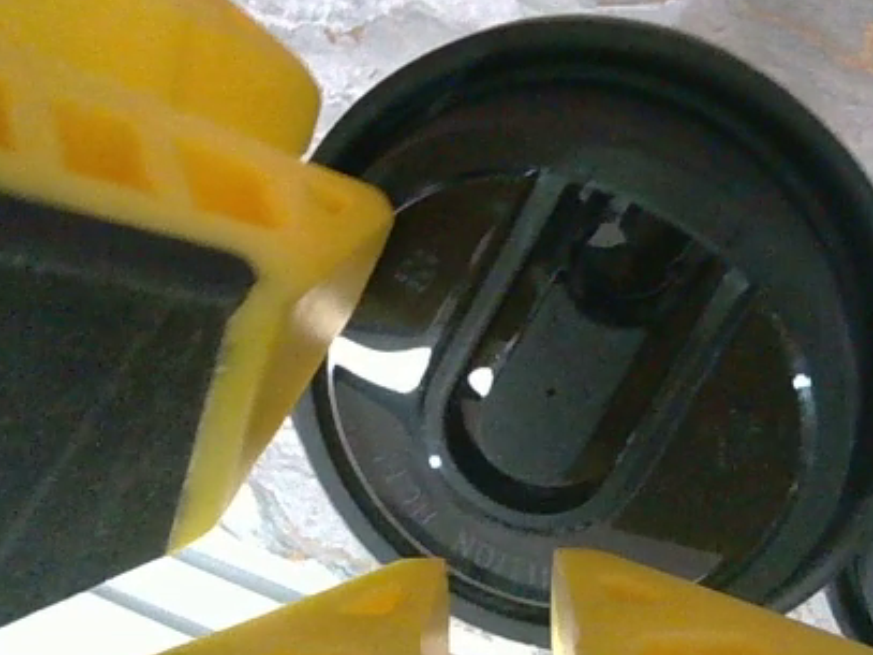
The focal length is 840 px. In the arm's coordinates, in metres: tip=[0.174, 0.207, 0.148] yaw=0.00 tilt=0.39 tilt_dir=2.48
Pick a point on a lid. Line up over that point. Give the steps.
Lid: pixel (618, 340)
Where the gripper would land: (531, 538)
Gap right in the picture ≈ 0.011 m
Gap up in the picture ≈ 0.027 m
Picture right, in the arm's axes = (cos(yaw), sin(yaw)) = (cos(0.00), sin(0.00)) = (1.000, 0.000)
Picture up, in the arm's axes = (-sin(yaw), cos(yaw)) = (0.000, 1.000)
Move = gap right × picture right + gap up × picture up = 0.011 × (1.000, 0.000) + 0.027 × (0.000, 1.000) = (0.011, 0.027) m
New position = tip + move = (0.174, 0.207) + (0.011, 0.027) = (0.185, 0.234) m
Distance to move = √(0.011² + 0.027²) = 0.029 m
Lined up before the move (within 0.02 m)? 0.029 ≥ 0.02, so no
